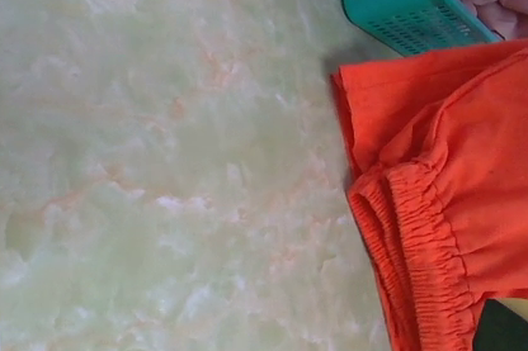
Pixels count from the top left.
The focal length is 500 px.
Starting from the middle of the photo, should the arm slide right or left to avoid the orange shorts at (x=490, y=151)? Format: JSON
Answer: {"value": "left"}
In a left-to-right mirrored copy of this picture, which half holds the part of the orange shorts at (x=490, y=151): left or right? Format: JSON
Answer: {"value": "left"}
